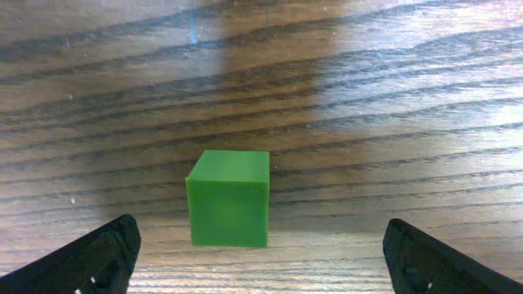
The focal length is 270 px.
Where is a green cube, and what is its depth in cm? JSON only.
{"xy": [227, 198], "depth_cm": 8.4}
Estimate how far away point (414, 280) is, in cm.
8.4
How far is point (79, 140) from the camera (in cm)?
10.6
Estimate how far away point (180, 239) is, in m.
0.122
